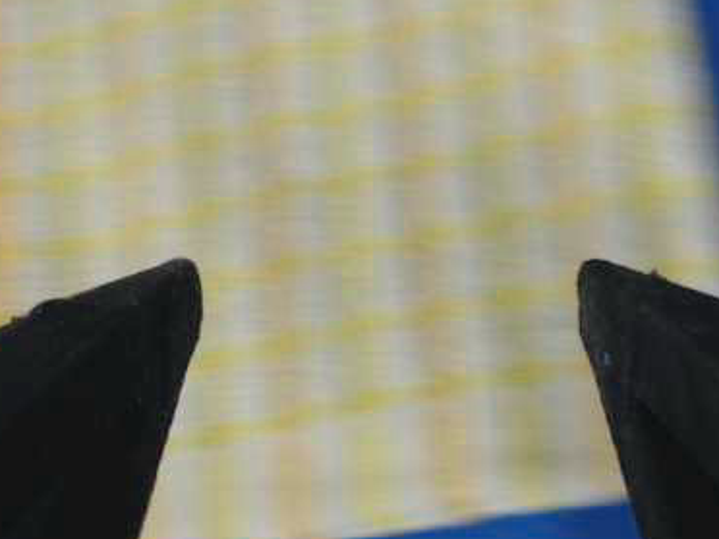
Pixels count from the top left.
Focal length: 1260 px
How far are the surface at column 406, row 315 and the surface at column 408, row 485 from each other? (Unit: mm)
30

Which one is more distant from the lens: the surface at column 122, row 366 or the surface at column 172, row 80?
surface at column 172, row 80

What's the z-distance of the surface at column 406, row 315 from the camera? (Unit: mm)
222

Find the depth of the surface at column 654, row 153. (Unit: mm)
215

